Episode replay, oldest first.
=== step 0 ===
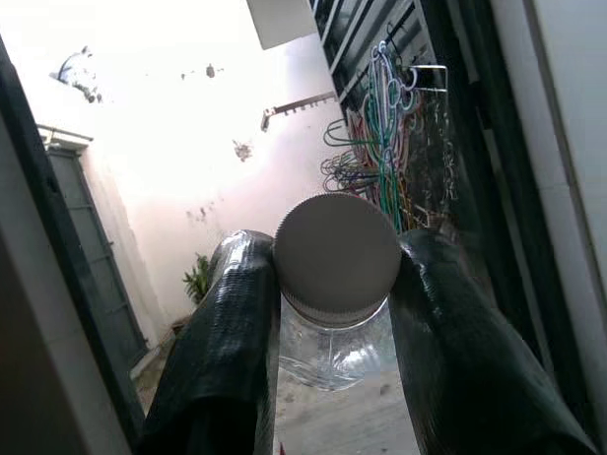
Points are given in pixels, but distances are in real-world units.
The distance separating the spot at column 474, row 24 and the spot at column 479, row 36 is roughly 2.4 cm.
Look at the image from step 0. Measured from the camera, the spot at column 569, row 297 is 80.4 cm away.
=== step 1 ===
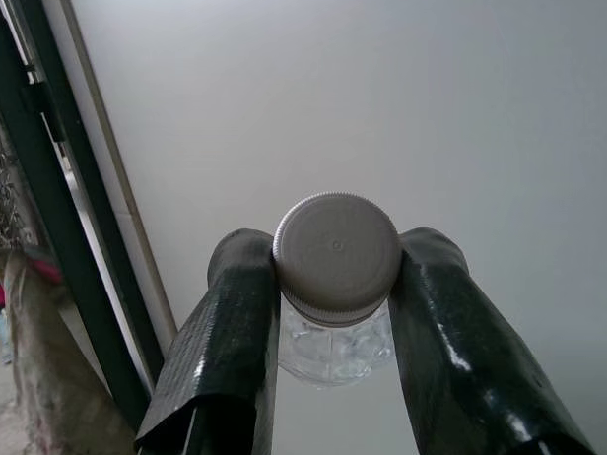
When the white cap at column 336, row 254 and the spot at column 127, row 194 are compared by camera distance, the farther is the spot at column 127, row 194.
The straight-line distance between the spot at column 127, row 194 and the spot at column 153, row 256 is 10.4 cm.
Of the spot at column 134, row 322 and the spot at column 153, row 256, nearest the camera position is the spot at column 153, row 256.
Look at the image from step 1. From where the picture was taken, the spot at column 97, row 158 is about 64.0 cm away.
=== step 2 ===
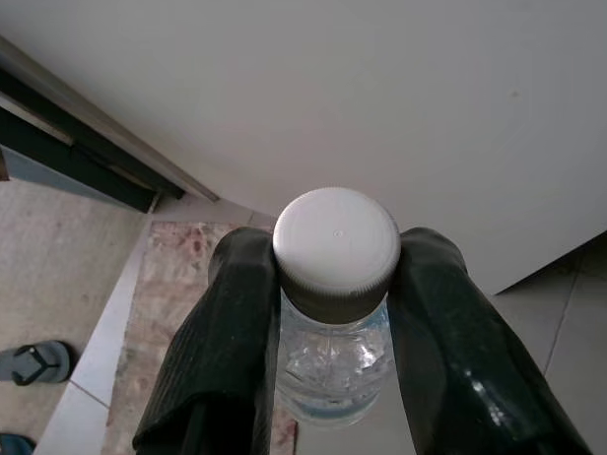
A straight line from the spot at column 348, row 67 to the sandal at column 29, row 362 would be 106.0 cm long.
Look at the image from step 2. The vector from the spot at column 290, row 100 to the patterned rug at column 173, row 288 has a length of 70.4 cm.
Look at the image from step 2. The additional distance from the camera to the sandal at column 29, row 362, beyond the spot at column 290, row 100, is 65.2 cm.
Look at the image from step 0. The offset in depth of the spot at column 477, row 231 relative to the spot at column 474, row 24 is 13.7 cm.
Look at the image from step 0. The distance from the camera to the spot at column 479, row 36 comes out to 79.8 cm.
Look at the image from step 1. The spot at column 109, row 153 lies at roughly 60.1 cm from the camera.
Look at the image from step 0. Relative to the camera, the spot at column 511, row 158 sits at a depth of 82.7 cm.
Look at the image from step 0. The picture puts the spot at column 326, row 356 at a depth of 11.6 cm.
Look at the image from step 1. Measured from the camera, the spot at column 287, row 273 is 8.6 cm away.
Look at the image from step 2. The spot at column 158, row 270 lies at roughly 91.1 cm from the camera.
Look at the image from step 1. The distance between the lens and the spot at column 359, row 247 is 8.7 cm.
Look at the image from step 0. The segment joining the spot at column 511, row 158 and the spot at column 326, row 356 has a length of 85.1 cm.
